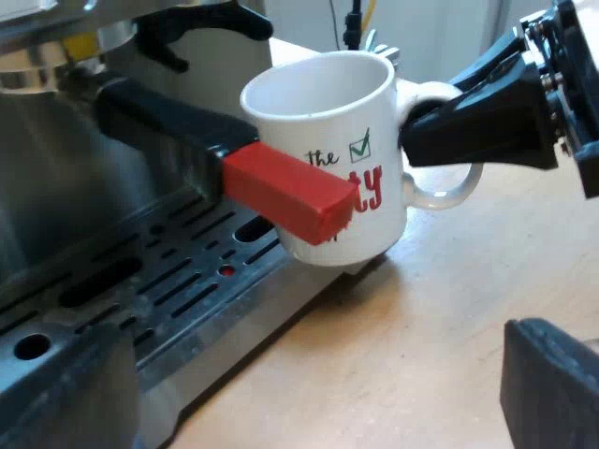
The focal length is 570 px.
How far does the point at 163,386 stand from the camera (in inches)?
11.82

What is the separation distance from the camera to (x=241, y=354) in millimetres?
346

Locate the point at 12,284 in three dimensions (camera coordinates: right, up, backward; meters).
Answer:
(-0.176, -0.028, -0.343)

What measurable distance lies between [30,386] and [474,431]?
0.29 m

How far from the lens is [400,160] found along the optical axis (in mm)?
307

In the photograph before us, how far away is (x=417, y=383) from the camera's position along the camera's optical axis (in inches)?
14.22

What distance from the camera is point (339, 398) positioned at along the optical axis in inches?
13.83

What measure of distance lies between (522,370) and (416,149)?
0.19 metres

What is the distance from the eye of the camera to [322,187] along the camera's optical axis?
18.5cm

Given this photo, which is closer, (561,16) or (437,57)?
(561,16)

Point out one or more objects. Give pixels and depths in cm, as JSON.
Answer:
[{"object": "wooden table", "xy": [421, 327], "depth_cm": 39.8}, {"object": "white mug", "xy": [324, 122], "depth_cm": 26.4}]

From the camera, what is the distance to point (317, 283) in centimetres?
38.6

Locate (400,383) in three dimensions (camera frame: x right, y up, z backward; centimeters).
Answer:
(5.9, -9.2, -36.1)

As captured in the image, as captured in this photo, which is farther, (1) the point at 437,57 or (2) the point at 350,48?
(1) the point at 437,57

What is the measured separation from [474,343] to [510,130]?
0.583 feet

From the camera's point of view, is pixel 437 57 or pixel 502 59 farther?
pixel 437 57

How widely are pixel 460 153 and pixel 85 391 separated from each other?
221 millimetres

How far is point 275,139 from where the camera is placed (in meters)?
0.28
